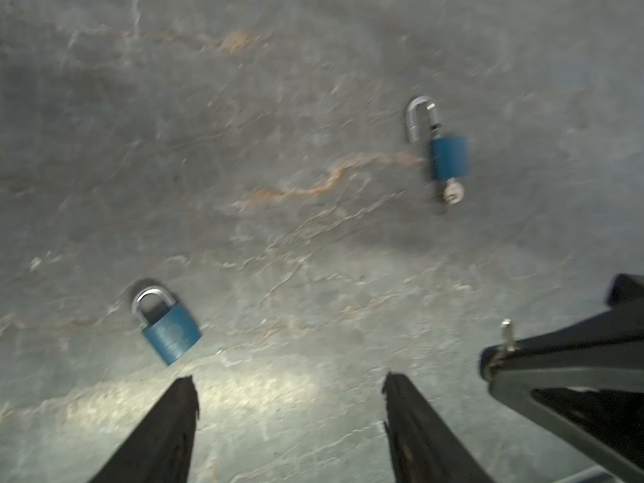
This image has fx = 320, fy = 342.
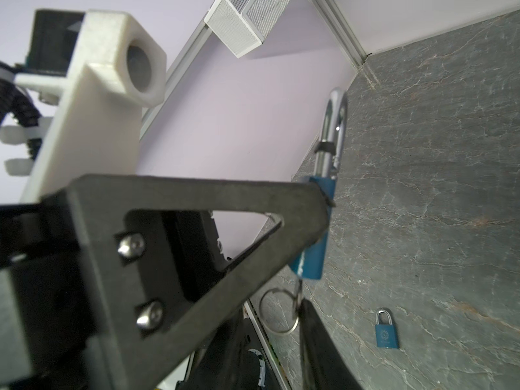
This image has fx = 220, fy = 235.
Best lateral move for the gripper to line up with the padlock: right.
